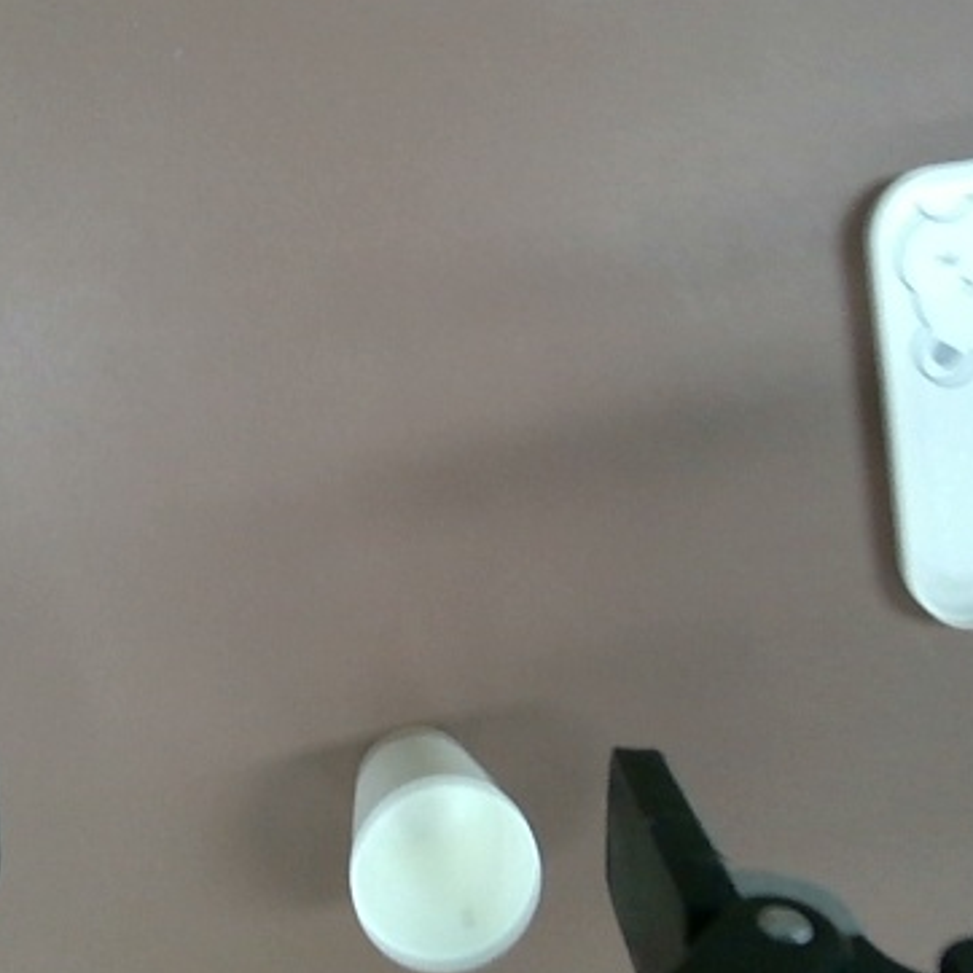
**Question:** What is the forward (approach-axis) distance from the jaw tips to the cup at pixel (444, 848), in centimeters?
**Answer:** 24.2

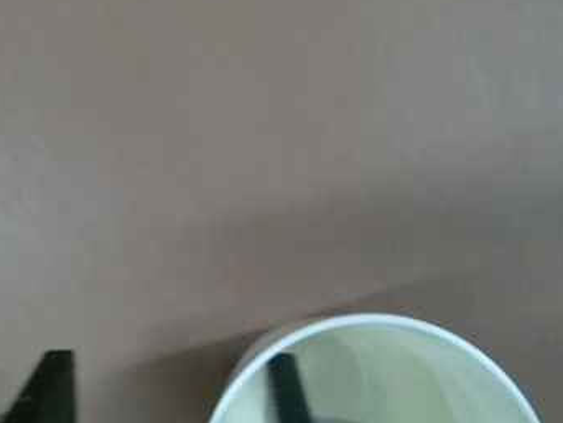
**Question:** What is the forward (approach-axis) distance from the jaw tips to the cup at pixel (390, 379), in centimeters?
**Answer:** 3.3

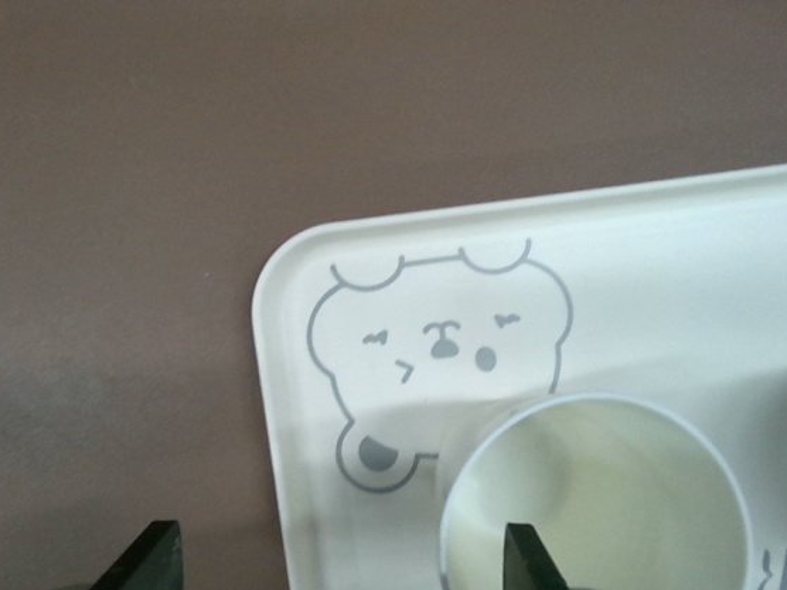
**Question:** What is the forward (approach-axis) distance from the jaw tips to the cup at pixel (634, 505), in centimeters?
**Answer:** 3.5

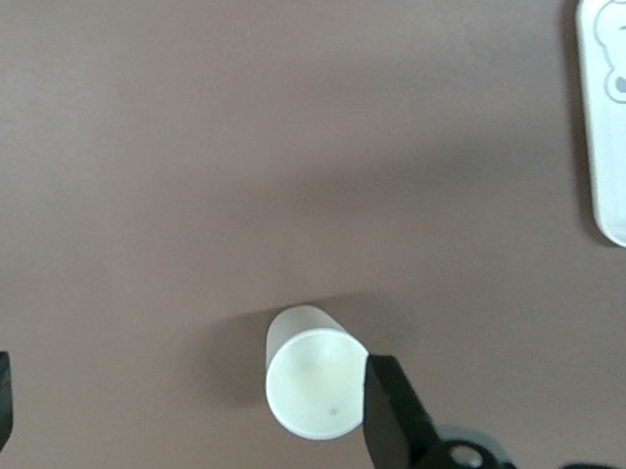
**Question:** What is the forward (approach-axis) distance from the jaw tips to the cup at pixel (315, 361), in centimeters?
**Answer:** 24.0

